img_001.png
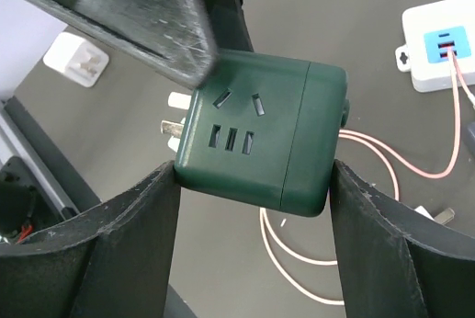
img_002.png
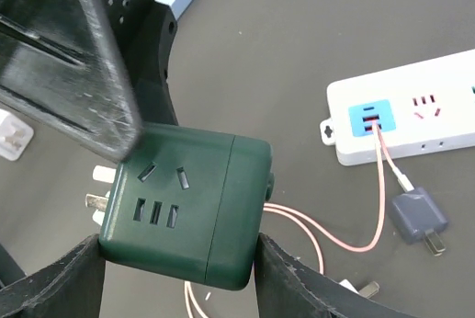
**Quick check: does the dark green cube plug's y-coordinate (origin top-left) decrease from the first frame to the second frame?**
No

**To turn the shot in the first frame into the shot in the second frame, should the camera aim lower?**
No

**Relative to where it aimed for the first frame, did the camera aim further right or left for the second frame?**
Right

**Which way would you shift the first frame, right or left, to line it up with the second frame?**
Left

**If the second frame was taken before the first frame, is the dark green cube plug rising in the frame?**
Yes

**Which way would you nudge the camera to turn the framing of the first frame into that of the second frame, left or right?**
Right

